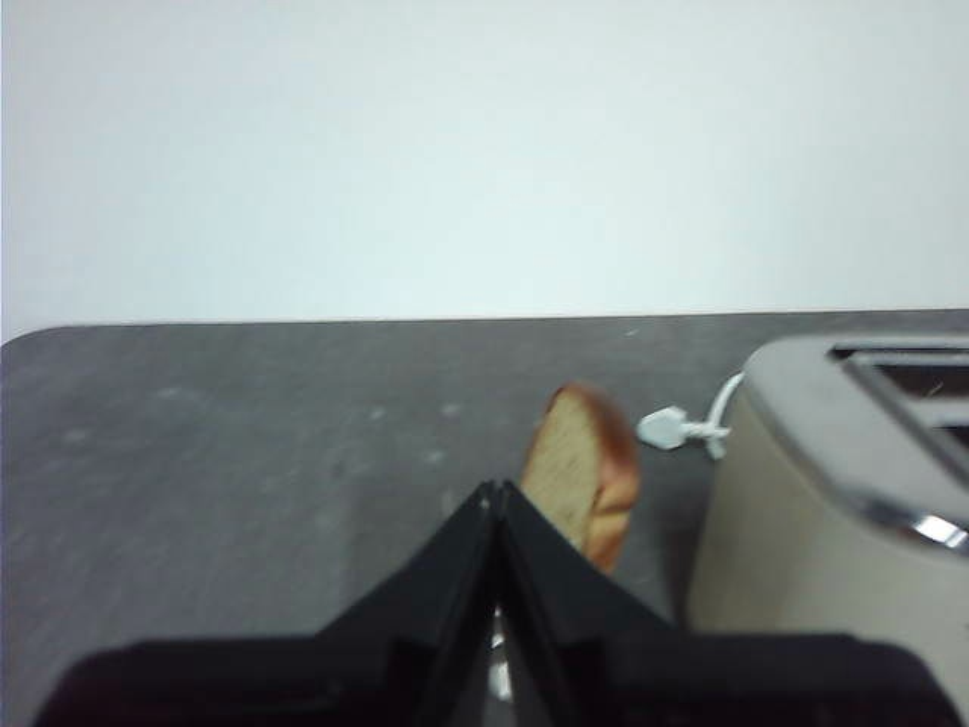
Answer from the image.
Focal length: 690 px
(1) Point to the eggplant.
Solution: I can't tell, because I don't see any eggplant.
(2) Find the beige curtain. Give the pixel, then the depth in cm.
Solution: I can't spot any beige curtain.
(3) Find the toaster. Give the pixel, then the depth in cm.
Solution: 833,485, 24.7 cm
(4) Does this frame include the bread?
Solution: Yes
